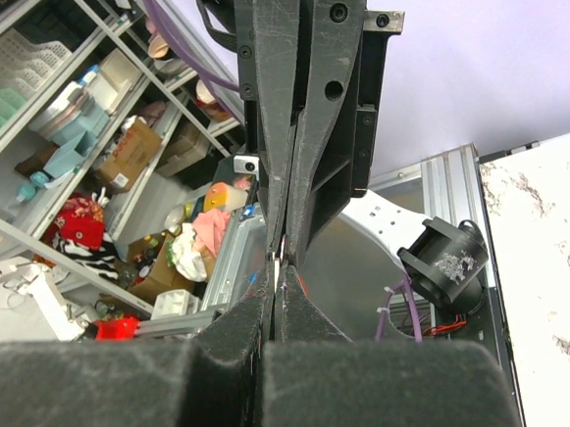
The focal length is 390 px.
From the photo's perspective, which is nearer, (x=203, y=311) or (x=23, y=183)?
(x=203, y=311)

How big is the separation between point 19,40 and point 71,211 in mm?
1017

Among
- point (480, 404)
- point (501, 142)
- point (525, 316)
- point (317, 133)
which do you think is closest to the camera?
point (480, 404)

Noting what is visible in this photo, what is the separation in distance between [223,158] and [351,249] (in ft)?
6.98

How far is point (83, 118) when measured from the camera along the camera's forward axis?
1.97 metres

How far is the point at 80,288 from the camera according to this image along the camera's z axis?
6.387 ft

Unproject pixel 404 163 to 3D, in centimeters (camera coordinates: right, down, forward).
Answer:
(23.0, -9.7, 73.4)

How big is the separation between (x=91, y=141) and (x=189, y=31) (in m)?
1.62

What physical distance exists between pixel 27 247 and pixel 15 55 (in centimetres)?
105.9

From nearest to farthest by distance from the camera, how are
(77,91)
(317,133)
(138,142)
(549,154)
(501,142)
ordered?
1. (317,133)
2. (549,154)
3. (501,142)
4. (77,91)
5. (138,142)

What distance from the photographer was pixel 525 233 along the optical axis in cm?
51.5

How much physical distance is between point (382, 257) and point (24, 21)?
2428 mm

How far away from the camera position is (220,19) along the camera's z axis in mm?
258

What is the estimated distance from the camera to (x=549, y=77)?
1.791ft

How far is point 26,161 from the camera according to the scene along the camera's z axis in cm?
200.1

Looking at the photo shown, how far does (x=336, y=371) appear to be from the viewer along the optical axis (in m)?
0.03

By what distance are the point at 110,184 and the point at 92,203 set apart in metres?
0.24

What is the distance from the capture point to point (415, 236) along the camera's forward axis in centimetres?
44.7

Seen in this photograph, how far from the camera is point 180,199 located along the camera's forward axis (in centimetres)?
283.1

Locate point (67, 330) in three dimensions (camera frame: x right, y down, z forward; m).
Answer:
(-0.459, 0.247, 0.810)

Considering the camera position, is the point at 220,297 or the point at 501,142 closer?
the point at 501,142

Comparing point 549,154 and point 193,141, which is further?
point 193,141

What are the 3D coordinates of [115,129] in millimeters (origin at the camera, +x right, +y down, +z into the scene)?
(-921, -455, 2117)
